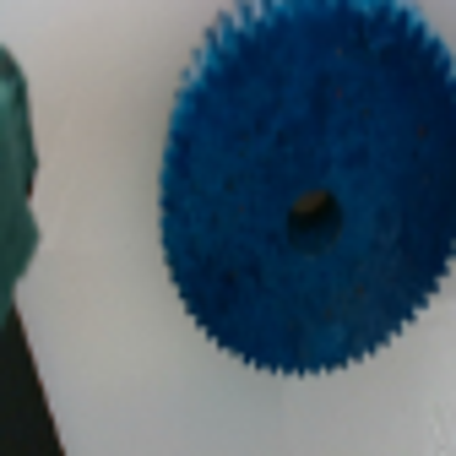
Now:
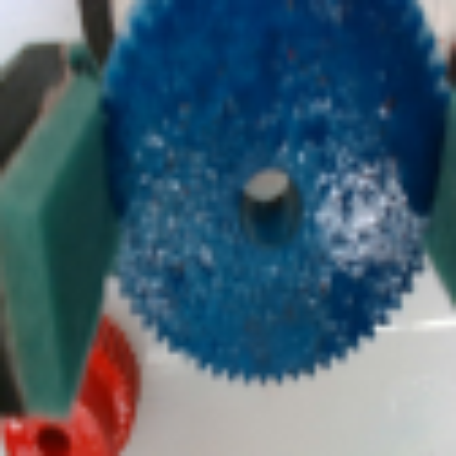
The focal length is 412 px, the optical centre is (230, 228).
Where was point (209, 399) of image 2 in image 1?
out of view
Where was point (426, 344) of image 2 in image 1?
out of view
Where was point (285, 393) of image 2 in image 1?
out of view
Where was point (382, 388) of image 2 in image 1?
out of view
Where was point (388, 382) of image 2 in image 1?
out of view
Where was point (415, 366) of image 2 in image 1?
out of view
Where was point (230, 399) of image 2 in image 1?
out of view
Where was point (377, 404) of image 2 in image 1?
out of view
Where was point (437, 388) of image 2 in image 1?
out of view
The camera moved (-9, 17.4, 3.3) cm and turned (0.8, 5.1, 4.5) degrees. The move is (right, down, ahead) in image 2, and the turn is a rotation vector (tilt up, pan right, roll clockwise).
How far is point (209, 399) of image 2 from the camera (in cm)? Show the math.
Match in image 1: out of view, so can't triangulate
Depth ≈ 32.9 cm
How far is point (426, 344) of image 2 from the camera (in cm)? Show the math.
Match in image 1: out of view, so can't triangulate
Depth ≈ 32.2 cm
